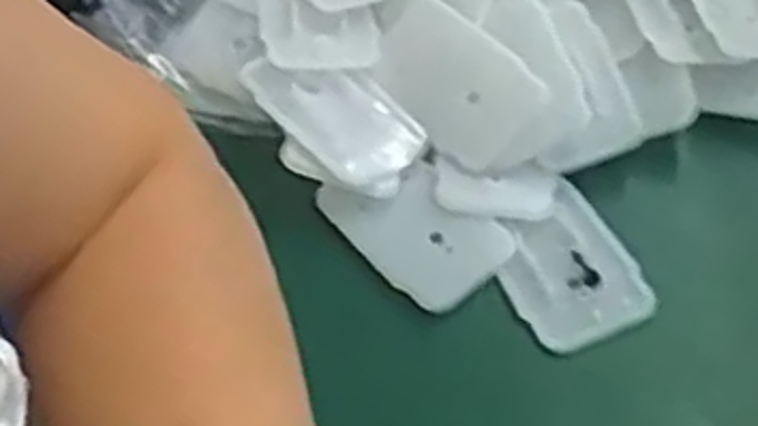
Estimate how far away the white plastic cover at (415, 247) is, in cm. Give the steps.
Opposite edges: (321, 185), (462, 303)
Actual size ~ 6.6 cm
Size in the image = sqrt((462 - 321)**2 + (303 - 185)**2) = 184 px
Focal length ~ 1230 px
Distance from the camera = focal length * actual size / size in the image = 1230 * 6.6 / 184 = 44.1 cm
